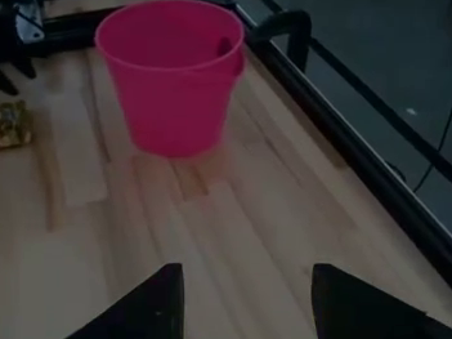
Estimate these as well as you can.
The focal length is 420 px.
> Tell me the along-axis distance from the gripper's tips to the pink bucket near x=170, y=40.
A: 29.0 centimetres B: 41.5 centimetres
B
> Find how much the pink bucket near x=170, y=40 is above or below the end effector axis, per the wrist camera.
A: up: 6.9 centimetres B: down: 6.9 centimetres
A
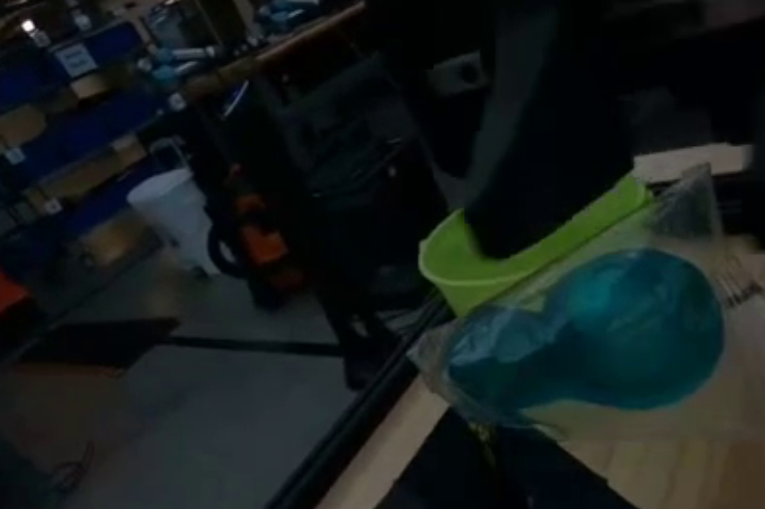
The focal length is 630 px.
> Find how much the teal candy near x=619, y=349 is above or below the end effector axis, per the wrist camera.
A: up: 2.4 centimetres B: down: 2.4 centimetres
A
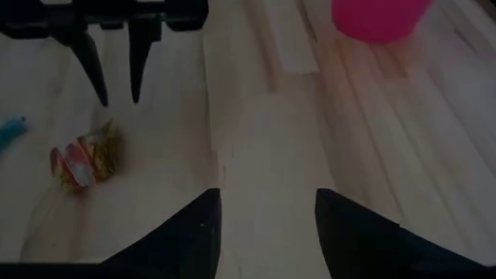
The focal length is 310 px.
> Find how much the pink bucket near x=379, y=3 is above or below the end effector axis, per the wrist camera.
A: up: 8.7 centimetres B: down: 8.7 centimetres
A
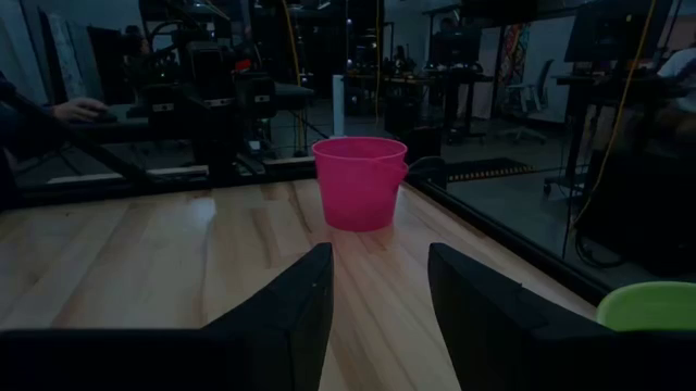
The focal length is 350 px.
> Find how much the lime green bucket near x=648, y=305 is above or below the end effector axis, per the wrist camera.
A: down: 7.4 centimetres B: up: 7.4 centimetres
A
